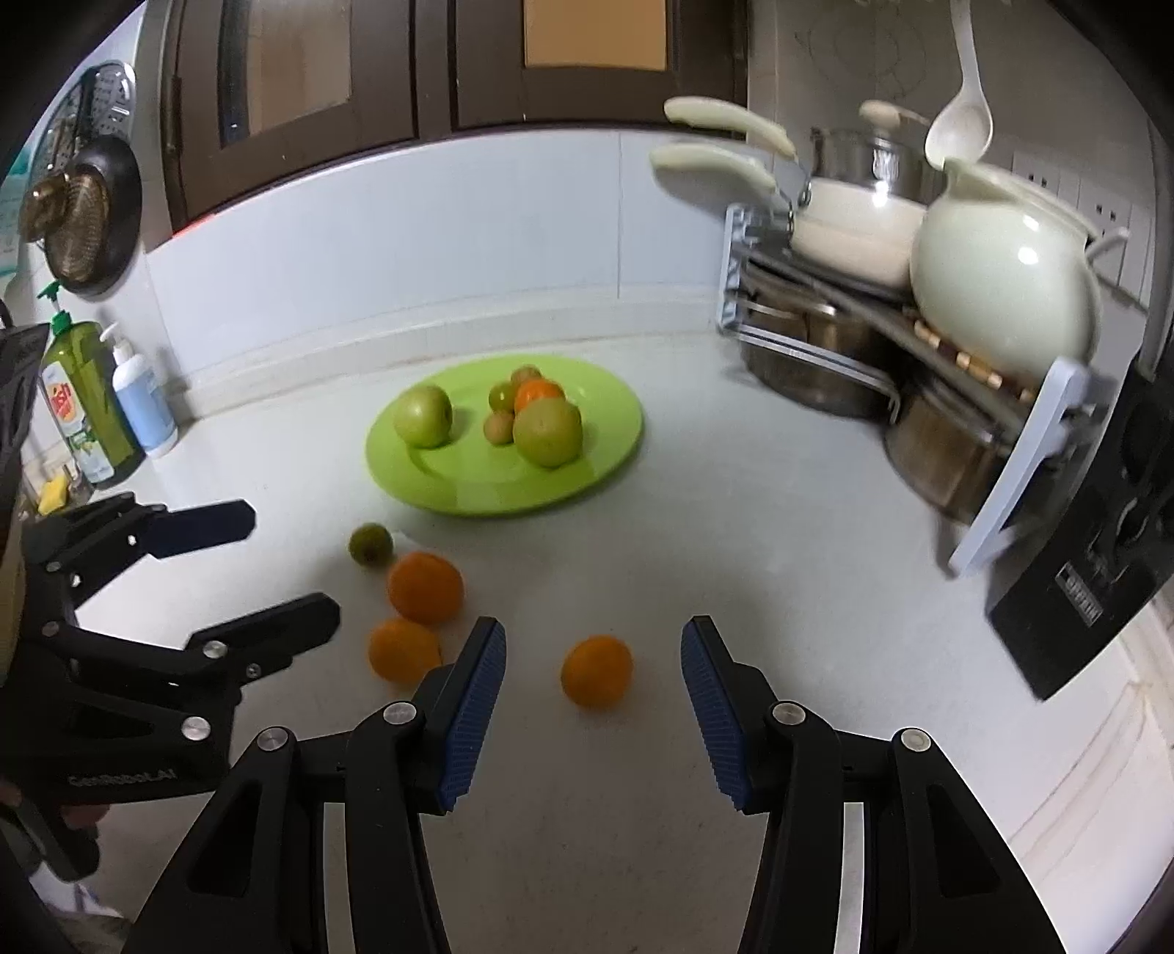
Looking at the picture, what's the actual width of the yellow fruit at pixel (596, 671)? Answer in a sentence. The real-world width of the yellow fruit at pixel (596, 671) is close to 32 millimeters.
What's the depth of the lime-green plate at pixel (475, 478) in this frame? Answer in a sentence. The depth of the lime-green plate at pixel (475, 478) is 317 millimeters.
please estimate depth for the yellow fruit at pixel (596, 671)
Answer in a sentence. In camera coordinates, the yellow fruit at pixel (596, 671) has a depth of 187 millimeters.
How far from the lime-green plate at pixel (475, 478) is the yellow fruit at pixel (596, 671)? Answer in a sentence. In the real scene, the yellow fruit at pixel (596, 671) and the lime-green plate at pixel (475, 478) are separated by 180 millimeters, point to point.
